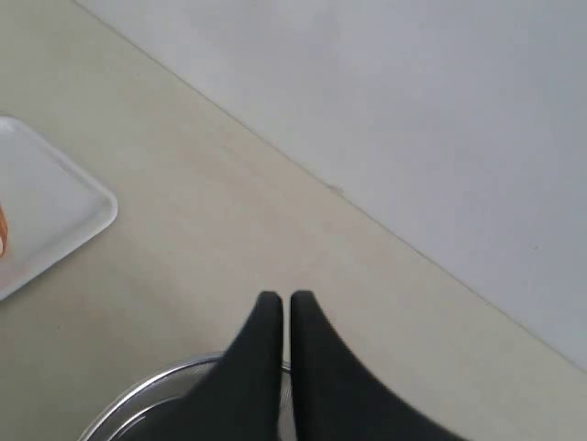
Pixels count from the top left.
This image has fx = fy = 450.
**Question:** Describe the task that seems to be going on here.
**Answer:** The gripper seems to be moving an orange item between a white tray and a round metal container, though the photo doesn't show which way.

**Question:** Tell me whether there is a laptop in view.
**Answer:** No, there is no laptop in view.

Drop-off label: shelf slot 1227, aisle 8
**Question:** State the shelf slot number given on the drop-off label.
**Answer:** Slot 1227

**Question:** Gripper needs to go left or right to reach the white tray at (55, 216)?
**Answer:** left

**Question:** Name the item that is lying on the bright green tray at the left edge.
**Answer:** The tray at the left edge is white, not green, and only part of an orange item can be seen on it.

